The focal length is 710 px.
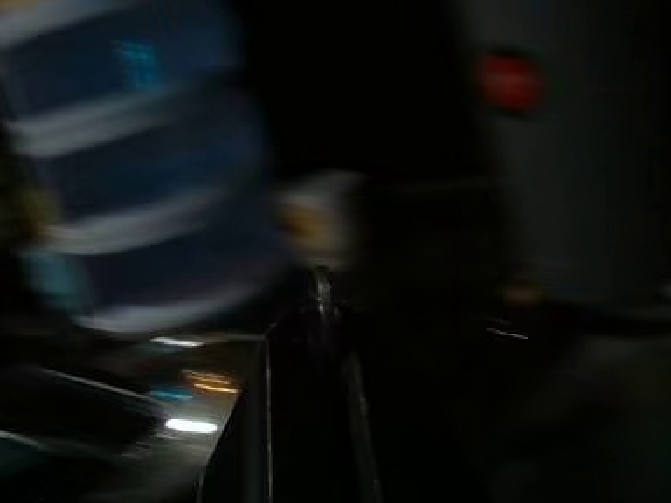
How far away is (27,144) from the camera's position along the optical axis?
61.7 cm

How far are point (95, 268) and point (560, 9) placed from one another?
46.6 cm

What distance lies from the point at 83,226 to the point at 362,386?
0.61 meters

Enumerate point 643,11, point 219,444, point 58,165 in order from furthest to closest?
point 58,165, point 643,11, point 219,444

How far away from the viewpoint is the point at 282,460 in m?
0.07

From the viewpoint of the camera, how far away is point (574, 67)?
42.0 cm

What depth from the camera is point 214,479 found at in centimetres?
7.4

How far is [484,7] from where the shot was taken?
436 millimetres

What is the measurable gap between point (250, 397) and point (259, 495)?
0.01 metres

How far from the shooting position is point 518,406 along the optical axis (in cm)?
43.0

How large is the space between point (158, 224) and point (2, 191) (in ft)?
1.09

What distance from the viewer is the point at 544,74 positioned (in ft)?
1.40

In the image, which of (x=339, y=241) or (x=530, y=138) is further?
(x=339, y=241)

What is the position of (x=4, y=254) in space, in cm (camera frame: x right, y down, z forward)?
(-41.2, 0.4, 83.1)

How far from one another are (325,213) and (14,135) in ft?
0.99

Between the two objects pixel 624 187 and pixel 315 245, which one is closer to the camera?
pixel 624 187

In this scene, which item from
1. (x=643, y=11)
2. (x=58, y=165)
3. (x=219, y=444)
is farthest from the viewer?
(x=58, y=165)

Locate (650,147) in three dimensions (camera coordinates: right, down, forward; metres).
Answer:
(0.190, -0.064, 0.442)

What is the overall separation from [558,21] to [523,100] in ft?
0.17

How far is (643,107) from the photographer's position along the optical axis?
16.96 inches

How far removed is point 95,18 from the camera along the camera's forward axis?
59.6cm

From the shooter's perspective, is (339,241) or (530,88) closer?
(530,88)

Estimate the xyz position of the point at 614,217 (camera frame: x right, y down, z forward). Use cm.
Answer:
(17.3, -2.2, 45.7)
